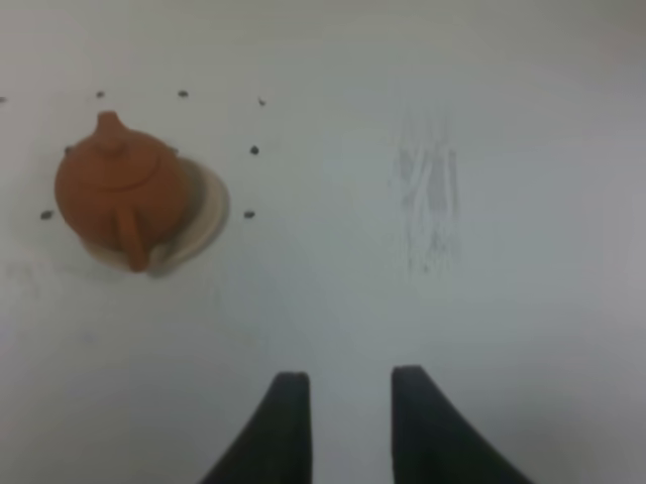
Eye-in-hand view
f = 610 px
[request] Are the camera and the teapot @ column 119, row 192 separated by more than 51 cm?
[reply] Nope
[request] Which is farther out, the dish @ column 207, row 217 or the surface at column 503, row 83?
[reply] surface at column 503, row 83
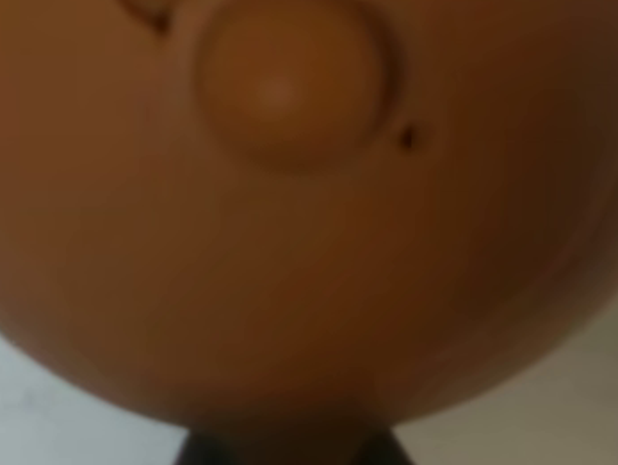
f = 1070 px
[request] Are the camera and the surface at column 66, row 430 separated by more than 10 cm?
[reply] Yep
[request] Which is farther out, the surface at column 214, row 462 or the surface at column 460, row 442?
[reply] surface at column 460, row 442
